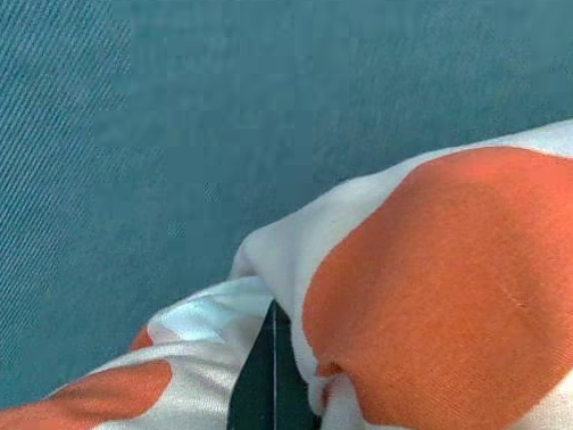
What's the camera's distance to the spot at (372, 256)? Reply in plain English.
That's 6.4 cm.

What's the camera's distance to the spot at (23, 253)? Reply in plain English.
Somewhere near 17.3 cm.

Which one is farther, camera-wise: the spot at (68, 251) or the spot at (187, 41)? Reply in plain English.
The spot at (68, 251) is further.

camera to the spot at (33, 357) distance pls
Reply in plain English.
20.6 cm.

Compute the depth of the spot at (316, 408) in camera coordinates. Reply in plain English.
Maybe 6.7 cm.

